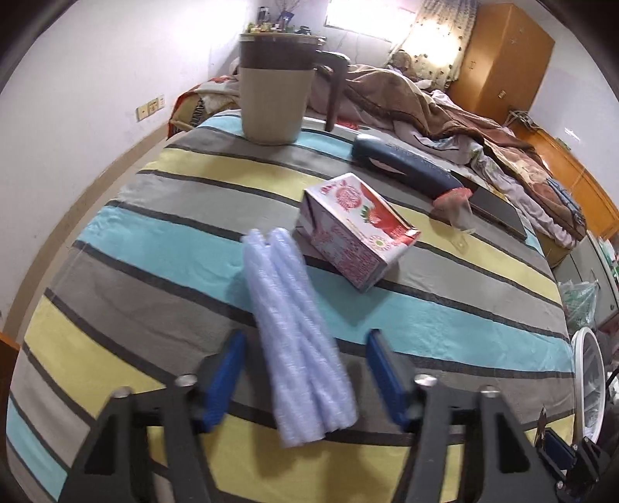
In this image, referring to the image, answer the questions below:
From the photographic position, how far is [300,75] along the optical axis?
0.580 ft

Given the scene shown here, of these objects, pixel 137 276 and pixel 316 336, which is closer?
pixel 316 336

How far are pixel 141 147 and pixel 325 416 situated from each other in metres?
1.568

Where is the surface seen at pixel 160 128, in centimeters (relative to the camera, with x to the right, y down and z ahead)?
(-93.4, -91.5, 110.4)

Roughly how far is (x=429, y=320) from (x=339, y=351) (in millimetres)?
72

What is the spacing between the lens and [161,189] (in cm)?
17.7

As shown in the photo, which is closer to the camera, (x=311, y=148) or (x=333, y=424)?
(x=333, y=424)

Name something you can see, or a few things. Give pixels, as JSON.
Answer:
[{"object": "foam net", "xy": [297, 333]}]

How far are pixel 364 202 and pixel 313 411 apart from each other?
13.1cm

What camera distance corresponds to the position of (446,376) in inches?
5.05

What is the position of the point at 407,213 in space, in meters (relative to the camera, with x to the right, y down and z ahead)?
(0.099, -0.058, 0.214)

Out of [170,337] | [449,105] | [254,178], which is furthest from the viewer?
[449,105]

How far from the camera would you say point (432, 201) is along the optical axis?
9.37 inches

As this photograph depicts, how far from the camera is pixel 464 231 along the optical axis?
220mm

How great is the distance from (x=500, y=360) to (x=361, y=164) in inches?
9.76

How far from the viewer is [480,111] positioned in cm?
127.2

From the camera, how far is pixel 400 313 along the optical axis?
0.150 metres

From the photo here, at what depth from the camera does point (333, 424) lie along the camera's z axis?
0.081 meters
